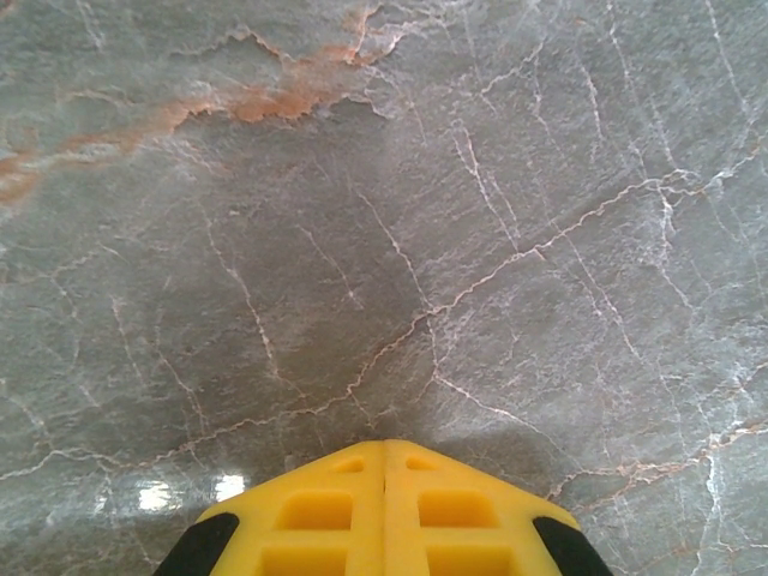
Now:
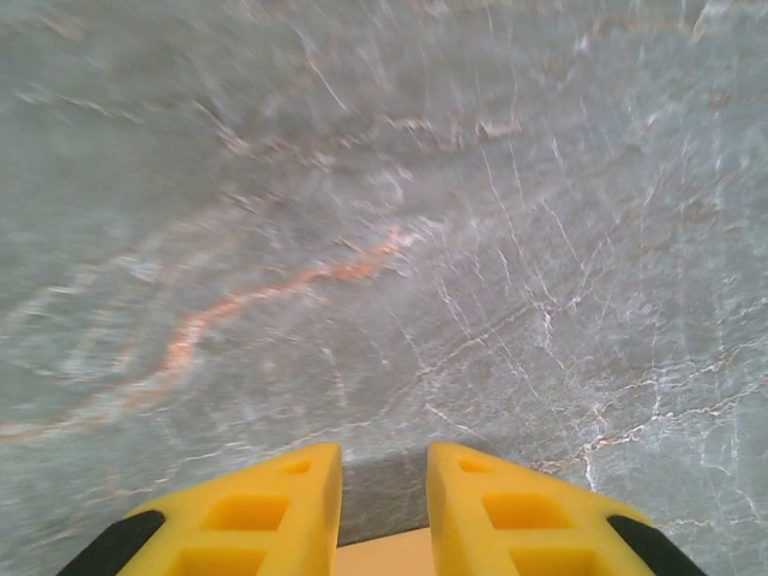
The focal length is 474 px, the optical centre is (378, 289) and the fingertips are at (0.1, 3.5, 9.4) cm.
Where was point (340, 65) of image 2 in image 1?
out of view
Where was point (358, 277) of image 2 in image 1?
[287, 119]
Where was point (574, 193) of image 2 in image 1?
out of view
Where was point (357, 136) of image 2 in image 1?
out of view
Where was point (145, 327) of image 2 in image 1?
out of view
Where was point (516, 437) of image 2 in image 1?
[595, 426]
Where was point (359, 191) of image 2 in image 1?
out of view
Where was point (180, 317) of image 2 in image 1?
out of view
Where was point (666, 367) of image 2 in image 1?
out of view
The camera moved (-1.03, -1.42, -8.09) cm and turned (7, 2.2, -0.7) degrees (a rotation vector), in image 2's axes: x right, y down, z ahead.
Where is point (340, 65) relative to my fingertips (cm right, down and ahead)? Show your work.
Match in image 1: out of view, so can't triangulate
Depth by eye: about 14.8 cm
Right of the camera = (x - centre x) * depth / focal length = (340 - 378) * 14.8 / 474 = -1.2 cm
Down from the camera = (y - centre y) * depth / focal length = (65 - 289) * 14.8 / 474 = -7.0 cm
Offset = (right, down, depth) - fingertips = (-1.2, -7.0, 14.8) - (0.1, 3.5, 9.4) = (-1.3, -10.5, 5.4) cm
Would the fingertips close on that exact spot? no
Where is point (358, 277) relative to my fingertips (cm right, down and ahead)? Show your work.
Match in image 1: (287, 119)
Lens distortion: small
Without the rotation = (287, 119) rotated by (-7, -2.2, 0.7) degrees = (273, 180)
Disparity in y = 180 - 277 = -97 px
Pixels from centre = 180 - 289 = -109 px
Depth = (focal length * move down - pixels from centre * move ahead) / disparity = (474 * (-1.42) - (-109) * (-8.09)) / (-97) = (-673.08 - 881.81) / (-97) = -1554.89 / (-97) = 16.0 cm
Right of the camera = (x - centre x) * depth / focal length = (358 - 378) * 16.0 / 474 = -0.7 cm
Down from the camera = (y - centre y) * depth / focal length = (277 - 289) * 16.0 / 474 = -0.4 cm
Offset = (right, down, depth) - fingertips = (-0.7, -0.4, 16.0) - (0.1, 3.5, 9.4) = (-0.8, -3.9, 6.6) cm
Would the fingertips close on that exact spot? no
